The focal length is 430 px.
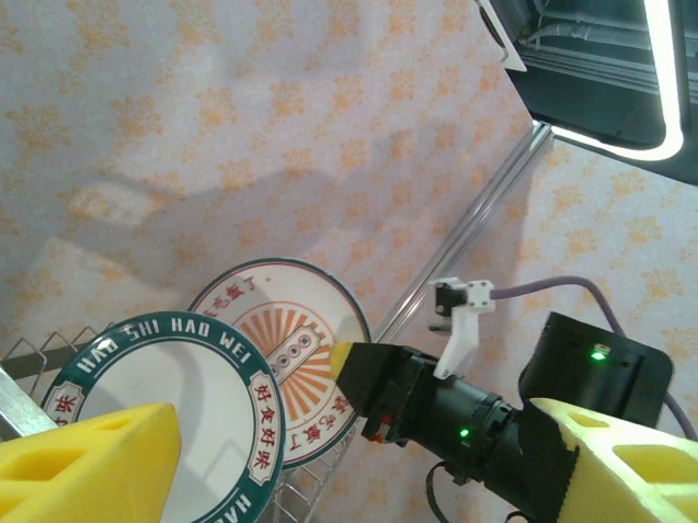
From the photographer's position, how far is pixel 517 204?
867 mm

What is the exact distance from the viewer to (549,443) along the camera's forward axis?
80 millimetres

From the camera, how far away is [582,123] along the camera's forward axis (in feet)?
10.372

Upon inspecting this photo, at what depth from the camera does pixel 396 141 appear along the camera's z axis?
70.6 cm

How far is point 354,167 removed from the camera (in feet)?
2.252

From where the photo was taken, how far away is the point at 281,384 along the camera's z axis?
14.64 inches

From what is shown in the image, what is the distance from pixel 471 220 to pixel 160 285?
60.4cm

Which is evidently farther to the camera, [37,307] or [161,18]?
[37,307]

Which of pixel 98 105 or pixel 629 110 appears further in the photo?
pixel 629 110

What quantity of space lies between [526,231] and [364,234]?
0.324 metres

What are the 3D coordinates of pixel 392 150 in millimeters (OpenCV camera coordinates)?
(72, -182, 711)

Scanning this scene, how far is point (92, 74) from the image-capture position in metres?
0.441

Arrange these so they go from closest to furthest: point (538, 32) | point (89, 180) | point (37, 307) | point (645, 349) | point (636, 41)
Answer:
1. point (645, 349)
2. point (89, 180)
3. point (37, 307)
4. point (636, 41)
5. point (538, 32)

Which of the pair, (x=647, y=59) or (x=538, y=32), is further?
(x=538, y=32)

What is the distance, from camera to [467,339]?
0.311 m

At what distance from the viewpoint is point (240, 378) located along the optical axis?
1.067 ft

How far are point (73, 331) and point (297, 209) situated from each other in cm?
35.3

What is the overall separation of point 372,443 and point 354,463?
0.061 m

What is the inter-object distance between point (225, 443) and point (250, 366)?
58 mm

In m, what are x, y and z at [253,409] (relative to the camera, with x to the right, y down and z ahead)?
(-0.071, 0.110, 0.319)

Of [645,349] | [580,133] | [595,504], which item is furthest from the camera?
[580,133]

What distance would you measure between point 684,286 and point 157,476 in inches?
30.99

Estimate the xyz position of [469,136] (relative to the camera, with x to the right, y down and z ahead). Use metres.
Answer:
(0.220, -0.229, 0.790)
